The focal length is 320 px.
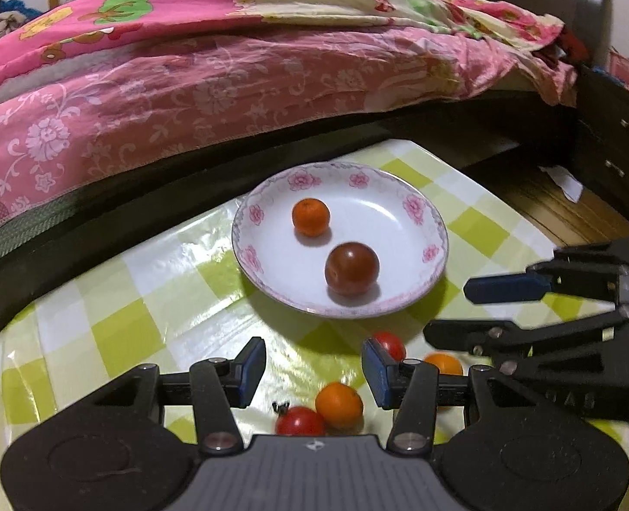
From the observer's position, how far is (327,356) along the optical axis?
224 millimetres

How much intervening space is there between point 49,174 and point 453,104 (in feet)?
1.876

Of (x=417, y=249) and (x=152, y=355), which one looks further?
(x=417, y=249)

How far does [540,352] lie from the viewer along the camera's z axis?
97 millimetres

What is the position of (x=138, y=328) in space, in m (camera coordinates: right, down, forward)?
(-0.142, 0.058, 0.228)

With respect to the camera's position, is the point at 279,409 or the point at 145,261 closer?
the point at 279,409

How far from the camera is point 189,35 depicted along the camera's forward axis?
0.250 metres

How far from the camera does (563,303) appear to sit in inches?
9.78

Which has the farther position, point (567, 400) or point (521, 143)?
point (521, 143)

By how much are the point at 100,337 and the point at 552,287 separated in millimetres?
324

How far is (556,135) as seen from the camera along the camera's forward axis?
0.947 m

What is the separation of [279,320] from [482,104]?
0.578m

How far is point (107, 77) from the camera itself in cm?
21.2

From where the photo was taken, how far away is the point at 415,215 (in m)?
0.296

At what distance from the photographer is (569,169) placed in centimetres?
102.3

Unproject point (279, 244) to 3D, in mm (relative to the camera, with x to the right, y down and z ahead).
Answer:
(-31, -10, 285)

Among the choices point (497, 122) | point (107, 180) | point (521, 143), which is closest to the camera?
point (107, 180)

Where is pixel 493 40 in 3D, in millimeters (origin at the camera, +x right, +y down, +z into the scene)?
(390, -480, 509)

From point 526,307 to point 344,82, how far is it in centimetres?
31.0

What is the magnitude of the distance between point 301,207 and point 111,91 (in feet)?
0.683

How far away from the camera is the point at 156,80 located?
235mm

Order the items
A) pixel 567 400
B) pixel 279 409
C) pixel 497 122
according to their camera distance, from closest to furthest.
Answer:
pixel 567 400, pixel 279 409, pixel 497 122

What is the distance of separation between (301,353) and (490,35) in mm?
904
